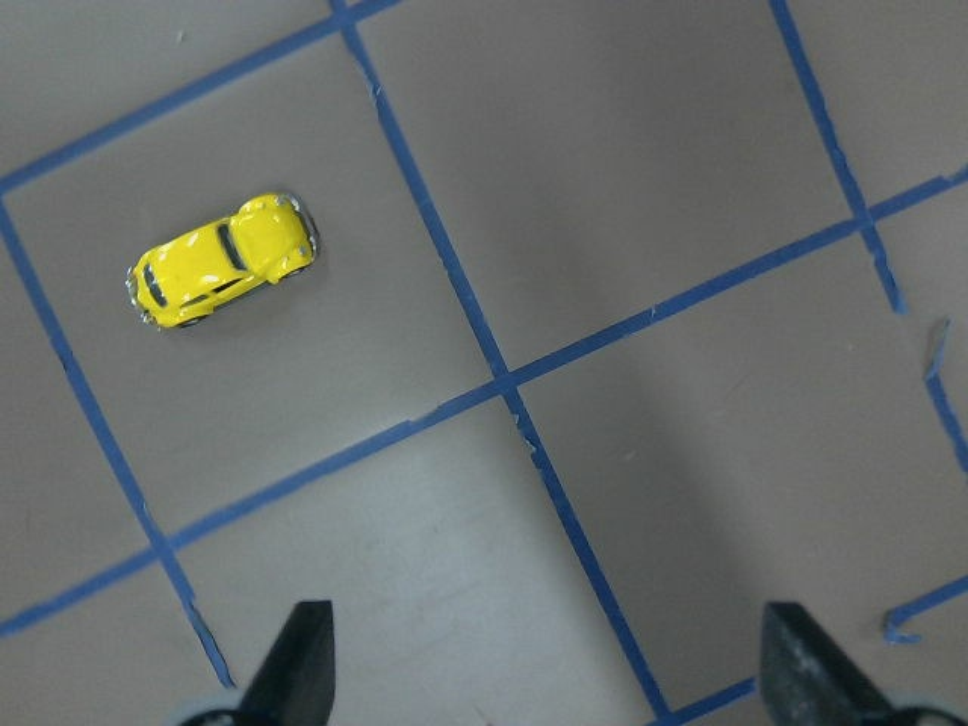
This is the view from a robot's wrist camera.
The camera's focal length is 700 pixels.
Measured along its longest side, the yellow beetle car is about 4.5 inches.
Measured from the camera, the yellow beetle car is 15.6 inches away.
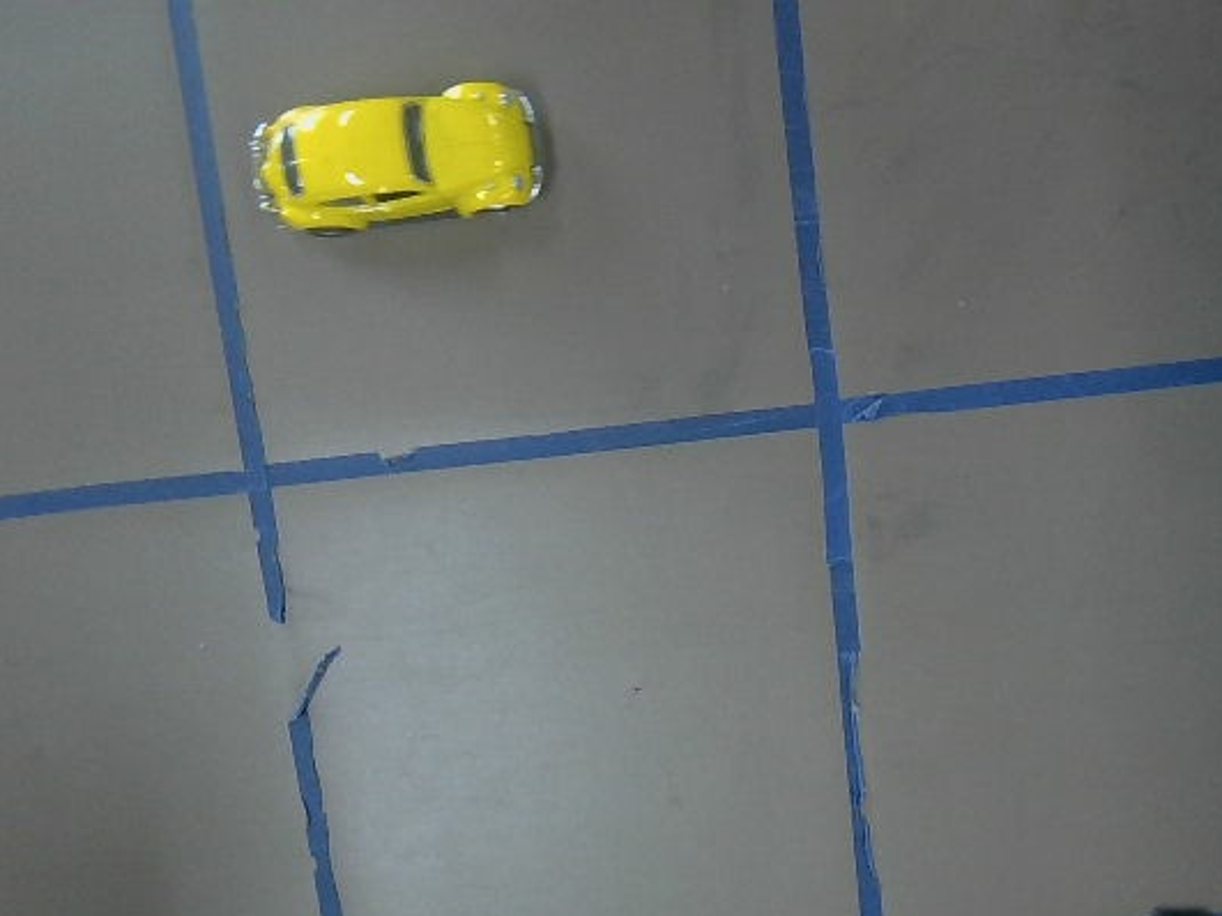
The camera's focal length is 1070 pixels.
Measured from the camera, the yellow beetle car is 16.0 inches away.
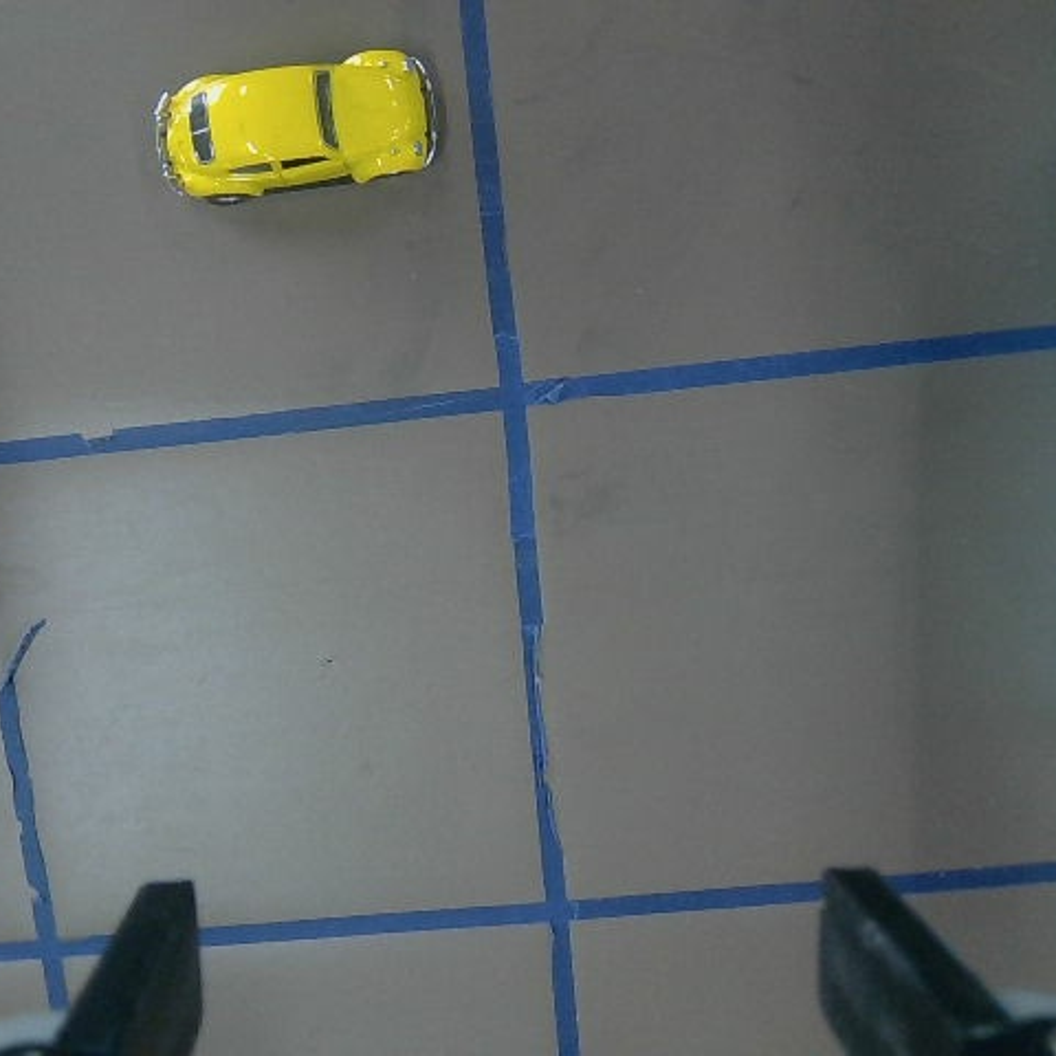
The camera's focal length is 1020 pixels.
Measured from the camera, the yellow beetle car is 15.6 inches away.
